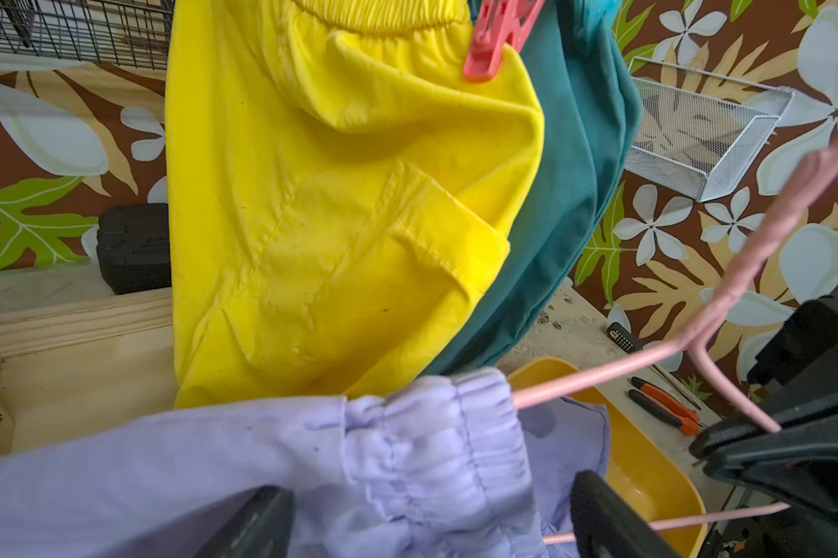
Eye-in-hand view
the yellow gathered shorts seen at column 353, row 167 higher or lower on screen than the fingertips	higher
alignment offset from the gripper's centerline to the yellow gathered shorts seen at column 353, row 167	left 2.0 inches / up 2.2 inches
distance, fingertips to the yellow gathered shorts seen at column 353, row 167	7.0 inches
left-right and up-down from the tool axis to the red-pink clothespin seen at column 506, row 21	right 1.0 inches / up 4.5 inches
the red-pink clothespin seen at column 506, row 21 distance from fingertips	6.0 inches
